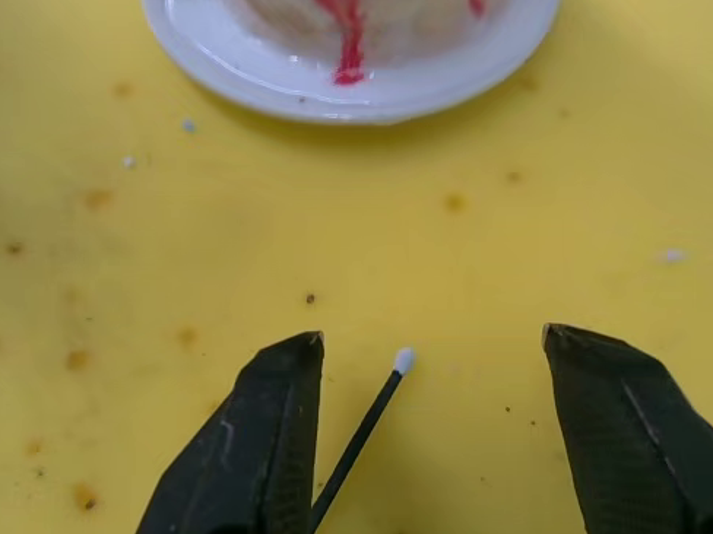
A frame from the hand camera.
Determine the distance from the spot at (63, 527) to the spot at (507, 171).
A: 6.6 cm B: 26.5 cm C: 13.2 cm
C
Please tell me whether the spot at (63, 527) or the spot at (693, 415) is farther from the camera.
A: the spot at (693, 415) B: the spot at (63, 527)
B
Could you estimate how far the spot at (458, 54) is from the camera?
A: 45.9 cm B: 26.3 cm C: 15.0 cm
C
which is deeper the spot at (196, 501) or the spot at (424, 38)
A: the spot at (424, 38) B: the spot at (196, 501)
A
